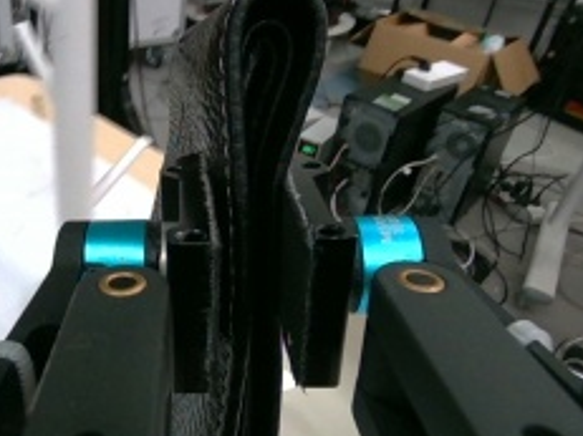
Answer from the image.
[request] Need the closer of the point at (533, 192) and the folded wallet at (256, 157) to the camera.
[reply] folded wallet at (256, 157)
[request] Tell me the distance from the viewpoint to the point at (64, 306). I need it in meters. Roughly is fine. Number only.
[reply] 0.08
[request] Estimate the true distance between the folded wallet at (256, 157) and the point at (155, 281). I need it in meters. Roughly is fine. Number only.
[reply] 0.04
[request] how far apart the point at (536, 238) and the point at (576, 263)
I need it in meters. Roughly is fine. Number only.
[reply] 0.13
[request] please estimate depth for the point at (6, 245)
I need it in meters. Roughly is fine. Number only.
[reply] 0.36
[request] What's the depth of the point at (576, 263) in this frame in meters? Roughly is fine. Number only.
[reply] 1.69
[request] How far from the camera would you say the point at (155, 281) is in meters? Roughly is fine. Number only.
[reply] 0.07
